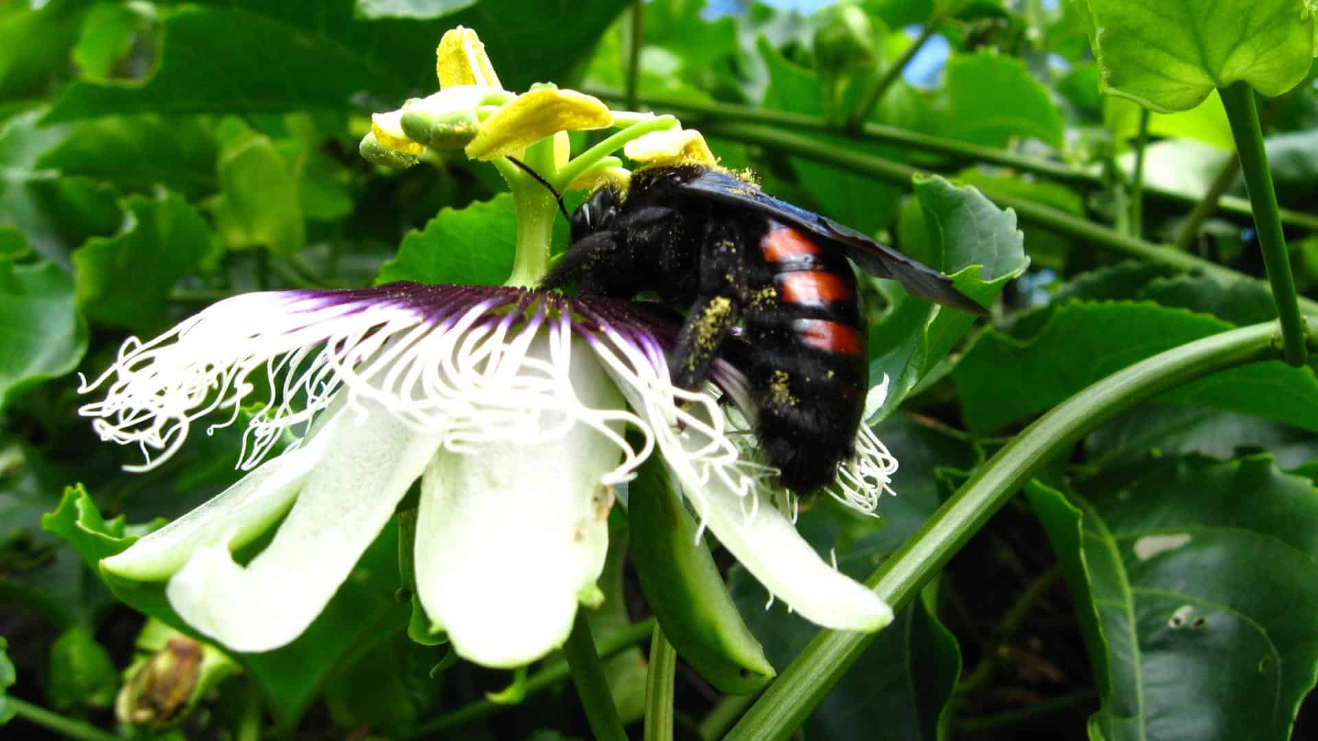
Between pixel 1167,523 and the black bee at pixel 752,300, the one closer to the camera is the black bee at pixel 752,300.
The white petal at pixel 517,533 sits 146 millimetres from the camera.
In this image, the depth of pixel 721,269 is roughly 166 millimetres.
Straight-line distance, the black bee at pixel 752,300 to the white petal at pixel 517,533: 33 millimetres.
